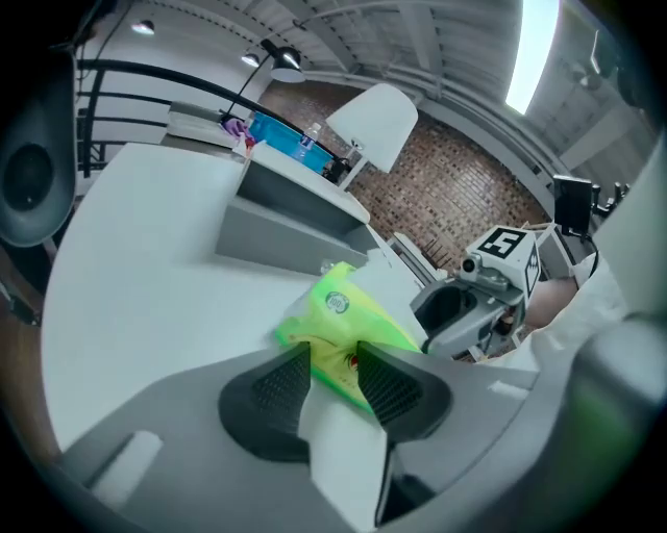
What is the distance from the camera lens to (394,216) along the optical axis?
7.006 feet

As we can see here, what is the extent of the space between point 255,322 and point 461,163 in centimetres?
266.8

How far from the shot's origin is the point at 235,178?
258mm

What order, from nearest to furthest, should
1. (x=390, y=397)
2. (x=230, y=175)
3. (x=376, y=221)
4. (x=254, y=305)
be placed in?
(x=390, y=397) → (x=254, y=305) → (x=230, y=175) → (x=376, y=221)

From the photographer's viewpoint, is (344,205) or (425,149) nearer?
(344,205)

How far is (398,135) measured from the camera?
0.31 metres

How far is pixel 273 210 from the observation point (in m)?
0.24

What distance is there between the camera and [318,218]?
0.969 ft

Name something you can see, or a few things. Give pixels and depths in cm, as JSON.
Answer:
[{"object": "green pack", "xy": [349, 334], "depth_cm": 9.3}]

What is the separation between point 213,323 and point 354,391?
12.1 cm

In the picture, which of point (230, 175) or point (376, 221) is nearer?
point (230, 175)

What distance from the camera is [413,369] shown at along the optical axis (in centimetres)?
6.3

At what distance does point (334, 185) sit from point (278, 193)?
178 millimetres

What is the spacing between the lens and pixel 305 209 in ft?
0.90

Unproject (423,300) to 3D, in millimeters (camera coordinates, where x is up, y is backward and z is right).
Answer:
(-45, -185, 116)

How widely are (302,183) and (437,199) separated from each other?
2.25 meters

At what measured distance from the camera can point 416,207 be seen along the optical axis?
6.426 feet

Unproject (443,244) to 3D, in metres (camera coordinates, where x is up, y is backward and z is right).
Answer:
(0.282, -1.813, 1.438)
